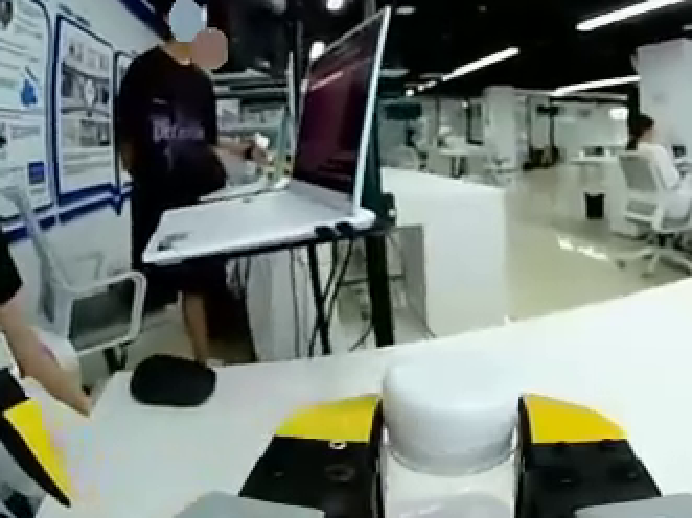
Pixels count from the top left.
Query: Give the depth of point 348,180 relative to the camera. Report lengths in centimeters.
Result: 50.9
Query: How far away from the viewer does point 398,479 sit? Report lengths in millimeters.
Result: 294
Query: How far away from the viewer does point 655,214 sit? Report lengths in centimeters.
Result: 238.7
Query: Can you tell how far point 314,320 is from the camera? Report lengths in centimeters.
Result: 168.8
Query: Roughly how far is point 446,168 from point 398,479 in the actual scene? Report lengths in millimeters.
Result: 5390
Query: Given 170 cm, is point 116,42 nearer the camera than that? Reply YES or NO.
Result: NO
